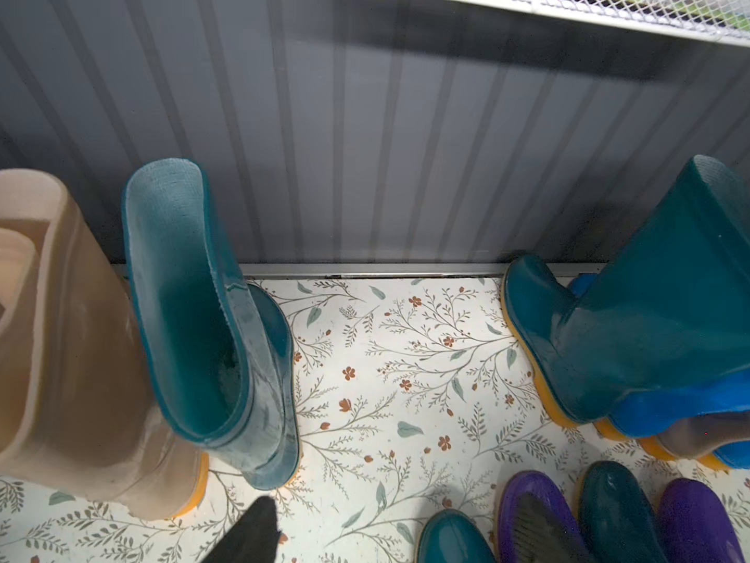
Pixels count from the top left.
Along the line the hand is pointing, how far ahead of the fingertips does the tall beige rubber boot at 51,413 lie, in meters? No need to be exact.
around 0.05 m
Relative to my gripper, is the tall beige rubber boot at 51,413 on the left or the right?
left
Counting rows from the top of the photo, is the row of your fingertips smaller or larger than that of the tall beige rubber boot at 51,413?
larger
